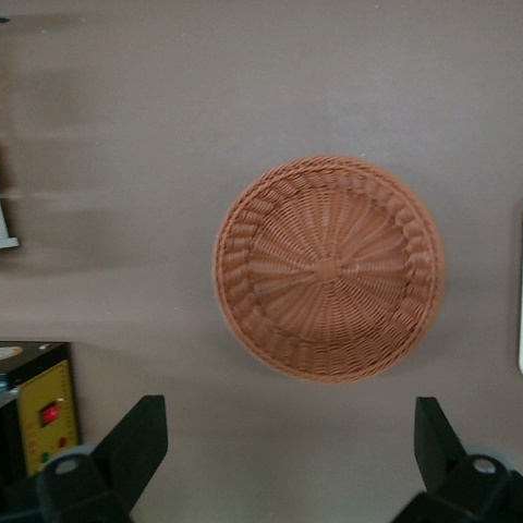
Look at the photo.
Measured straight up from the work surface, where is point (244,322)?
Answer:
Its height is 0.040m.
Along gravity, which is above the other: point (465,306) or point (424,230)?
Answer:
Point (424,230) is higher.
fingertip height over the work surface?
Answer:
I'd estimate 0.428m.
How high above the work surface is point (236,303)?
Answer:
It's 0.041m up.
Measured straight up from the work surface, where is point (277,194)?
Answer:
It's 0.029m up.
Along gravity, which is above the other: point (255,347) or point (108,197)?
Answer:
Point (255,347) is higher.
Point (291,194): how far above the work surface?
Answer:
Its height is 0.020m.
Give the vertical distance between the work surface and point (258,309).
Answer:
It's 0.018m up.
